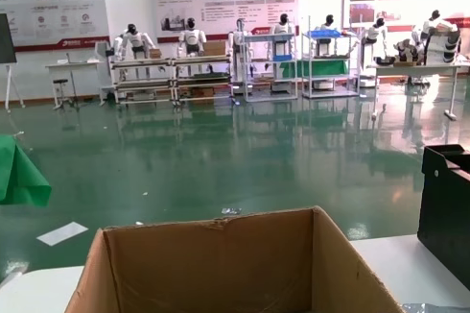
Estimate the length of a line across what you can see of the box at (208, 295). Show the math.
Actual size ≈ 24.6 cm
Opposite edges: (74, 293), (394, 299)
Size in pixels = sqrt((394 - 74)^2 + (299 - 293)^2) = 320 px
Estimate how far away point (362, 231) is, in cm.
216.5
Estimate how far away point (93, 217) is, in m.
2.474
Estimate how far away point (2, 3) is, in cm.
574.3
